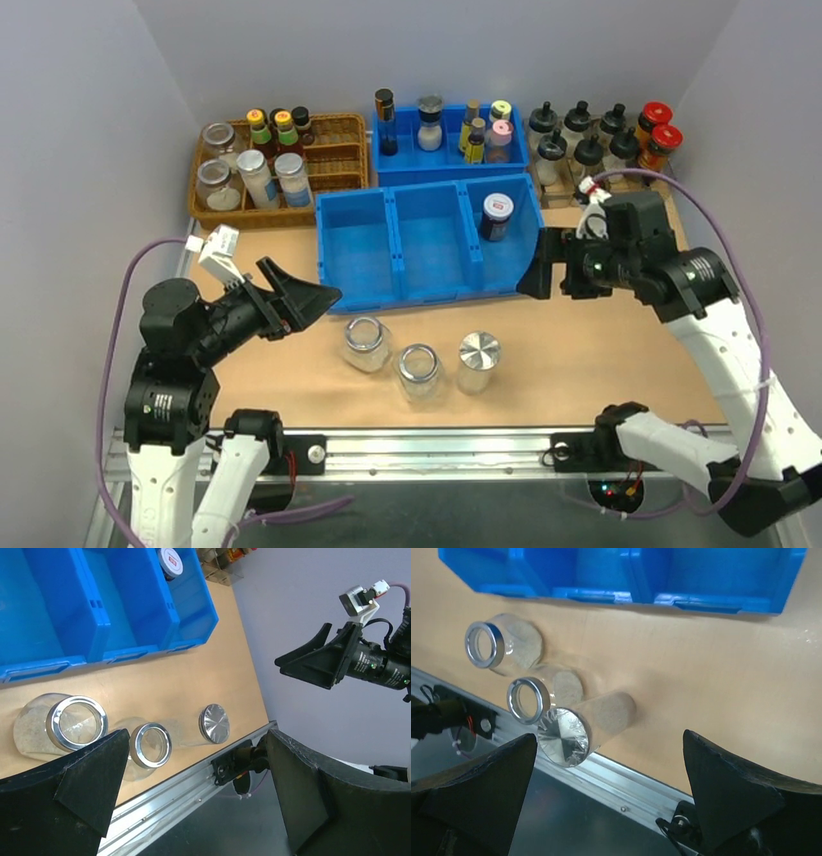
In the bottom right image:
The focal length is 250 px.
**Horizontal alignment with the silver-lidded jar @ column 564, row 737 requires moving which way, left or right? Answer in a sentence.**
In this image, the silver-lidded jar @ column 564, row 737 sits on the gripper's left.

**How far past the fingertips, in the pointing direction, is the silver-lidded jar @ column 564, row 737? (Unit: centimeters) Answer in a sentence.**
Measured along the approach axis, the fingertips are short of the silver-lidded jar @ column 564, row 737 by 6.9 centimeters.

